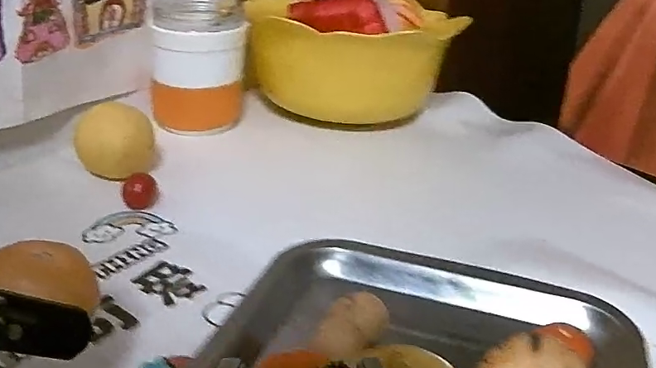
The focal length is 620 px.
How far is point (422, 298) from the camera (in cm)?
33.8
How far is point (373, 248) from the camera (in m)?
0.356
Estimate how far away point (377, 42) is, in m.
0.480
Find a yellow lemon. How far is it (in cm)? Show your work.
Pixel: (112, 139)
Edge pixels: (114, 102), (114, 179)
Size in the image = 179 - 102 = 77 px
Real size: about 5.6 cm
Depth = focal length * real size / size in the image = 620 * 5.6 / 77 = 45.1 cm
